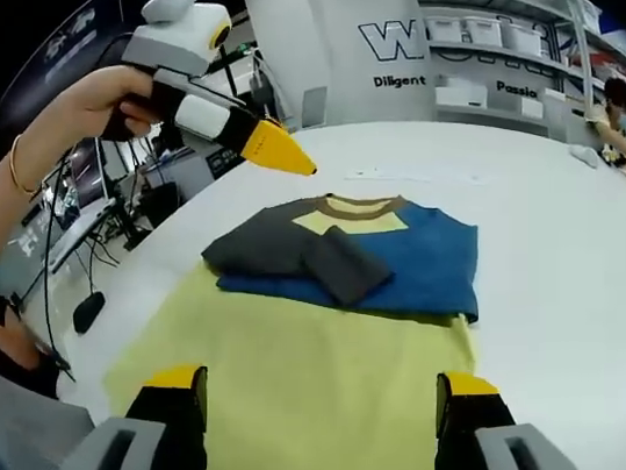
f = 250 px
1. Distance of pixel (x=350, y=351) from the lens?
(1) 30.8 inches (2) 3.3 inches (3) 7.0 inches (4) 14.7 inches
(3) 7.0 inches
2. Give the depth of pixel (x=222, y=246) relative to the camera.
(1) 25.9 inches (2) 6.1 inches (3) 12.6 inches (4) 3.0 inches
(3) 12.6 inches
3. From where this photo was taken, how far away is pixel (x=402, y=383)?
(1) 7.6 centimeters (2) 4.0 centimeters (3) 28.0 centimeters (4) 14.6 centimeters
(4) 14.6 centimeters
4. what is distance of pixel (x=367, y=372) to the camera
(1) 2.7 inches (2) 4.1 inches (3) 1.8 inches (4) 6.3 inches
(4) 6.3 inches
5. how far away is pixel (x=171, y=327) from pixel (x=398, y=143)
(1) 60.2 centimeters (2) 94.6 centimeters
(1) 60.2 centimeters
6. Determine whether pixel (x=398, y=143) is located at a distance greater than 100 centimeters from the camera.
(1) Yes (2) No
(2) No
